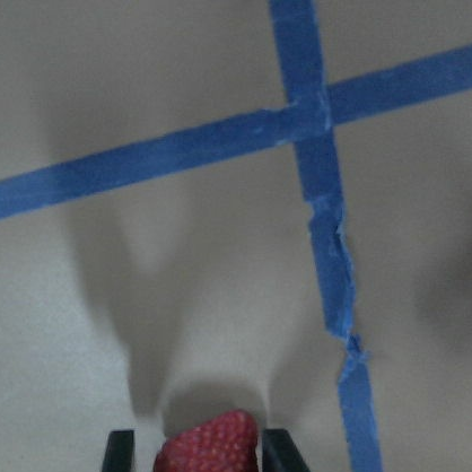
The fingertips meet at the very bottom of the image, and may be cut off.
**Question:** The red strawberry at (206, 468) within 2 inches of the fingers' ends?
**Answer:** Yes.

